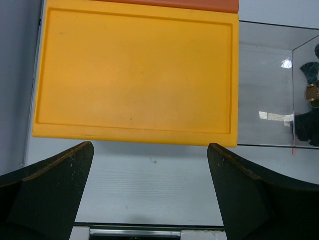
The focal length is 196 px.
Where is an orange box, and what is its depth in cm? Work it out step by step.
Pixel: (134, 74)
Endpoints: (38, 71), (238, 73)
Size in the image = √((238 − 38)² + (73 − 71)²) = 200 px
Real size ≈ 22.8 cm
Distance = focal length × real size ÷ size in the image = 196 × 22.8 ÷ 200 = 22.3 cm
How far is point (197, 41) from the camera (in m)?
0.232
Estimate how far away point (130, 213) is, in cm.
43.1
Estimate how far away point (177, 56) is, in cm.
22.9
